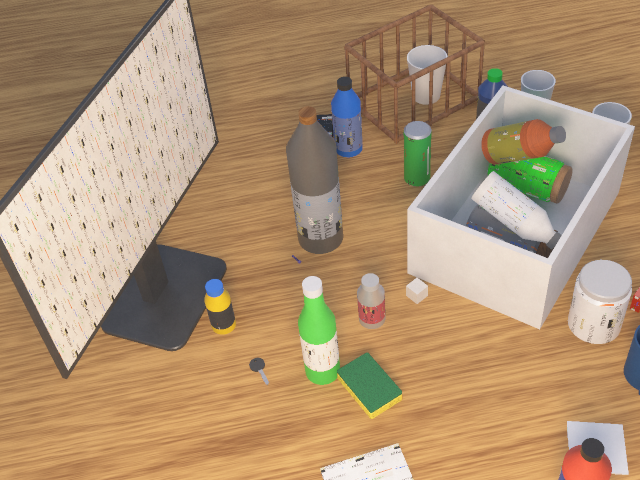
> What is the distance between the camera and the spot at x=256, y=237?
1.7 metres
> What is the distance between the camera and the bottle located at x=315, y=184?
1.5 metres
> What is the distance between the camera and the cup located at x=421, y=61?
2.0 metres
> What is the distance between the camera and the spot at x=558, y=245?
1.4 metres
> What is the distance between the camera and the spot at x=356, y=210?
1.8 metres
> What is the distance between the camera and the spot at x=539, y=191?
1.7 metres
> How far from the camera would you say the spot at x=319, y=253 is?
1.7 metres
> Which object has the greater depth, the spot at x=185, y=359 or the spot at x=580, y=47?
The spot at x=580, y=47
